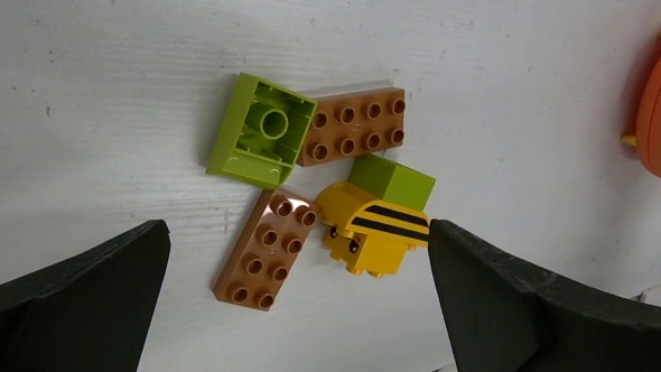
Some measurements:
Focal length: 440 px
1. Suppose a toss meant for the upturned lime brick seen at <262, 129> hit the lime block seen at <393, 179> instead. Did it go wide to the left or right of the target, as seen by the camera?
Right.
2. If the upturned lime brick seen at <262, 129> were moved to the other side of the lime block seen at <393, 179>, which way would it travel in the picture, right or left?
Right.
